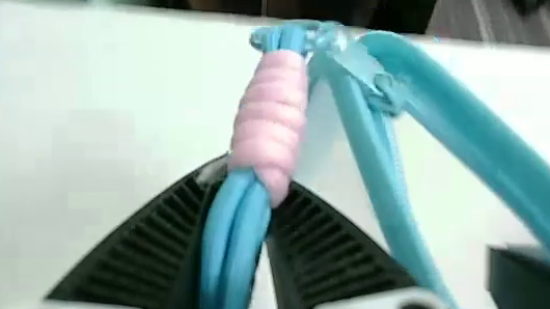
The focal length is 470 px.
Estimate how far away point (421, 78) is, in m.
0.137
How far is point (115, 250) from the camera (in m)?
0.092
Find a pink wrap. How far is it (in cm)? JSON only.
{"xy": [270, 115], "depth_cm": 12.0}
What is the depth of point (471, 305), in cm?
35.5
